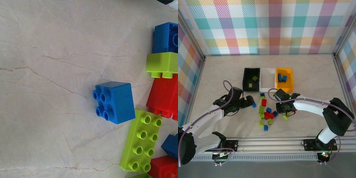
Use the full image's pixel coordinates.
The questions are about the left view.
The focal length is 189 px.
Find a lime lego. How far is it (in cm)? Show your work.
Location: (143, 140)
Edges: (133, 171), (149, 112)
Apparent size = √((149 - 133)² + (171 - 112)²) = 61 px
Real size ≈ 6.1 cm
Depth = focal length · real size / apparent size = 189 · 6.1 / 61 = 18.9 cm
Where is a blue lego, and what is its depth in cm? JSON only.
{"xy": [171, 37], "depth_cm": 19.0}
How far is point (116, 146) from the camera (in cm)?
19.4
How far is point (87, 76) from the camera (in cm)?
17.7
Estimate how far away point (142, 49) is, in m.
0.202
